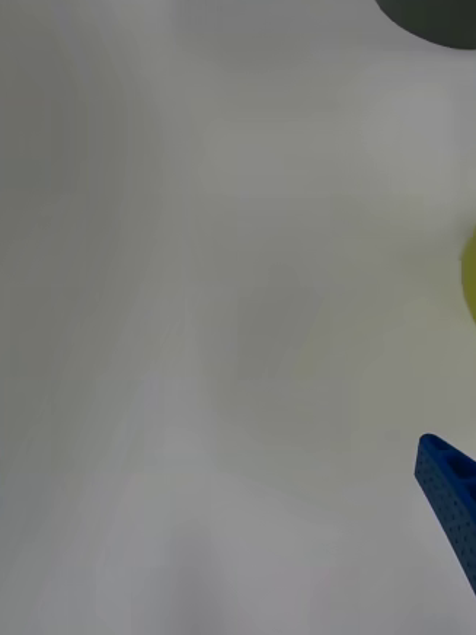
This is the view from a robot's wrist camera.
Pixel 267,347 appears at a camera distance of 38.6 cm.
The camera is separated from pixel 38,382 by 35.4 cm.
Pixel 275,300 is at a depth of 40.0 cm.
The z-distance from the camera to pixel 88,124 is 43.8 cm.
